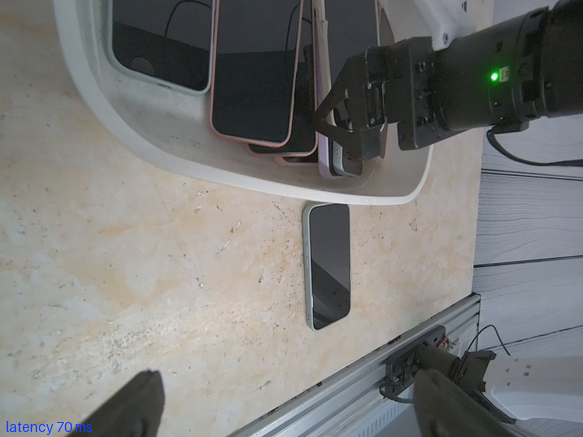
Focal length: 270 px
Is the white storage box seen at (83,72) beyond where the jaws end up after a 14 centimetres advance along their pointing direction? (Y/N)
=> N
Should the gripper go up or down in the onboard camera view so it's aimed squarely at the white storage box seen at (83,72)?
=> up
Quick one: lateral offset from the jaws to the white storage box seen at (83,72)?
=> 9 centimetres left
